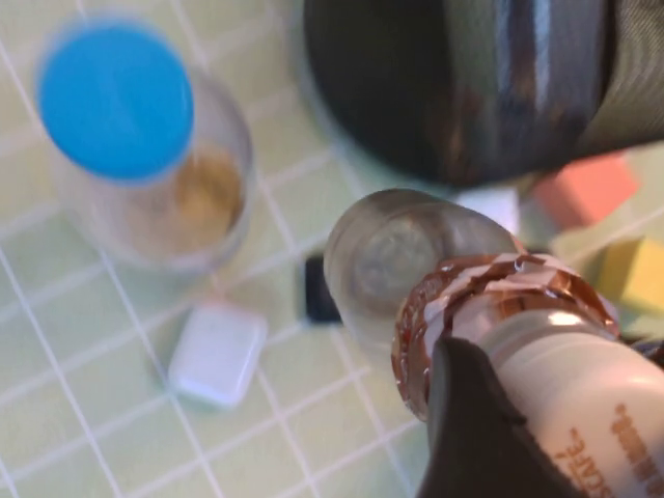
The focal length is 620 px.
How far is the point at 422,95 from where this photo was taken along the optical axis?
0.329 metres

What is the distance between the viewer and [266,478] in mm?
354

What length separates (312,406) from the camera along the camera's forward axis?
0.359 metres

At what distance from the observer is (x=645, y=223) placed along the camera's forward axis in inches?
14.94

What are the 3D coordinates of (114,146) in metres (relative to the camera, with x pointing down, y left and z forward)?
(-0.024, 0.046, 0.136)

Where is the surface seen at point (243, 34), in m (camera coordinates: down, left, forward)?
(-0.128, 0.049, 0.362)

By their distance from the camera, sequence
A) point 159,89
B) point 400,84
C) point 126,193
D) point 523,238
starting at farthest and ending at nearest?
1. point 523,238
2. point 400,84
3. point 126,193
4. point 159,89

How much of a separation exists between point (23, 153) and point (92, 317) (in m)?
0.099

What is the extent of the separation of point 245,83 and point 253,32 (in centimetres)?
3.0

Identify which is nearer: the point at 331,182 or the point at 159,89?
the point at 159,89

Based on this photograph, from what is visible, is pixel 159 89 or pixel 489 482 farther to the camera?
pixel 159 89

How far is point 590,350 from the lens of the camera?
0.337 feet

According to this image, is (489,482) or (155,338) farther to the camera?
(155,338)

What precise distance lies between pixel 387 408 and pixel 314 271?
0.090 metres

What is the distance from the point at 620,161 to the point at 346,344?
180mm

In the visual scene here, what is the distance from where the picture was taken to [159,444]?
1.147ft

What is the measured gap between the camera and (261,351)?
35.7cm

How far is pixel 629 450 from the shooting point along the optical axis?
93 millimetres

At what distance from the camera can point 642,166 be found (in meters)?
0.381

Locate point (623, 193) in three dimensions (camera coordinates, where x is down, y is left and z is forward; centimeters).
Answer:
(-3.5, -15.8, 33.9)

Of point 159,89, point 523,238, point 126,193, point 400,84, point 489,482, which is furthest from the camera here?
point 523,238

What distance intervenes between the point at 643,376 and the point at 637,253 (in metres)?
0.253

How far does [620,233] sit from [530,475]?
0.348 metres
